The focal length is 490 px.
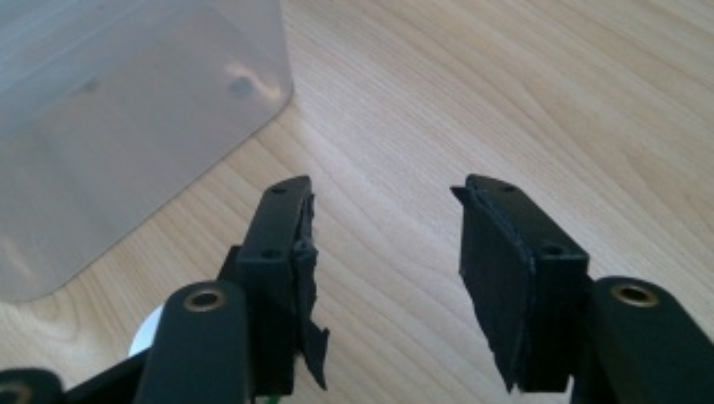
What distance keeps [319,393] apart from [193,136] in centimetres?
11.8

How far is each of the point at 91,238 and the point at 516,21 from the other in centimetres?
24.3

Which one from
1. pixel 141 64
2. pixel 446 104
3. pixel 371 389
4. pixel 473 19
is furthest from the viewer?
pixel 473 19

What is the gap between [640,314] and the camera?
67 mm

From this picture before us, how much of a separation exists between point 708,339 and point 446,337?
5.63 inches

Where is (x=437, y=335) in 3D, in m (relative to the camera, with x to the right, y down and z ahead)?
(0.032, 0.053, 0.200)

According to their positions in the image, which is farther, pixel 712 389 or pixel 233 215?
pixel 233 215

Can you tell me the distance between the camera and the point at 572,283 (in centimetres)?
7.4

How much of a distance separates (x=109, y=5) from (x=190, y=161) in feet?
0.29

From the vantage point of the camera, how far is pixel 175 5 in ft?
0.51

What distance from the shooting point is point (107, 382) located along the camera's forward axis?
6.4 centimetres

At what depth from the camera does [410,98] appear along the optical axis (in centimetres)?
25.2

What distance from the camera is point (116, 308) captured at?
0.21m

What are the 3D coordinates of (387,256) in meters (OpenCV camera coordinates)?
(0.013, 0.023, 0.215)

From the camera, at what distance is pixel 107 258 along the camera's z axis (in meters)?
0.22

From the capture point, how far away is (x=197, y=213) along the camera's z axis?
0.739 feet

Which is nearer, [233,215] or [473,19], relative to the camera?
[233,215]

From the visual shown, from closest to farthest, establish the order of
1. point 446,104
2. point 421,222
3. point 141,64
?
point 141,64 → point 421,222 → point 446,104

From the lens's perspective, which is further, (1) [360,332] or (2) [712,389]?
(1) [360,332]

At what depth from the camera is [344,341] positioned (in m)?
0.20

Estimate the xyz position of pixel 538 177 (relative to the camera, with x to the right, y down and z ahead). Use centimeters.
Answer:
(8.5, -1.2, 23.1)

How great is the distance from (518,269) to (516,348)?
0.043ft

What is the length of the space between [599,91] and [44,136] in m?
0.25
